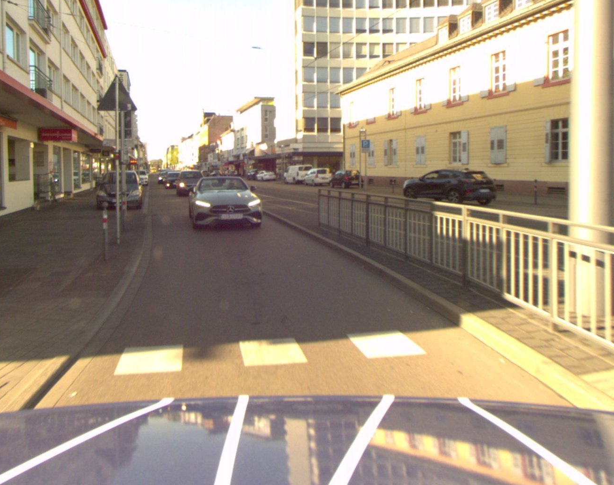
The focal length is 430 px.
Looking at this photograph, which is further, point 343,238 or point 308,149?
point 308,149

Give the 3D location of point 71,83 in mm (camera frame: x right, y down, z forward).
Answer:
(-13667, -9115, 22158)

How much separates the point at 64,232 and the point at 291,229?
240 inches

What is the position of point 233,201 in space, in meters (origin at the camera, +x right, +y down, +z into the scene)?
(-1.93, -1.04, 10.73)

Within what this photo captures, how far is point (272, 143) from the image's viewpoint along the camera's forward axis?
72962mm

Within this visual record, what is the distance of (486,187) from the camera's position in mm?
17107

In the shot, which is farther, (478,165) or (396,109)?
(396,109)

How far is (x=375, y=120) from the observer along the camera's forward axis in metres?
36.5

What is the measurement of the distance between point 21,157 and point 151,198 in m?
9.59

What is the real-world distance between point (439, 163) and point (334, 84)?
95.5 feet

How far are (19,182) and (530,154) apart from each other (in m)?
23.5

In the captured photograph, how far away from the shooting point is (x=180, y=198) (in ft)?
77.4

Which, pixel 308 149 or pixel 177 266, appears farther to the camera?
pixel 308 149

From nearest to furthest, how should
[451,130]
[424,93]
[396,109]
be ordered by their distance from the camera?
[451,130], [424,93], [396,109]

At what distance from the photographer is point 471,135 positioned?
26500 mm

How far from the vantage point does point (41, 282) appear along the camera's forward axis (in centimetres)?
606

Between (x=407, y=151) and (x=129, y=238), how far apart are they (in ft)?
86.6

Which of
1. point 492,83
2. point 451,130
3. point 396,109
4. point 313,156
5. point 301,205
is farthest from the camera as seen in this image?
point 313,156

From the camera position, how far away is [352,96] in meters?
40.1

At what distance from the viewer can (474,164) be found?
2655 cm

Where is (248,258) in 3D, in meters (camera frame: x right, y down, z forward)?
(-1.18, 0.28, 8.25)

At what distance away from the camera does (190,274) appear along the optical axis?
7047 millimetres

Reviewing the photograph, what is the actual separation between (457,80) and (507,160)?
22.0 ft
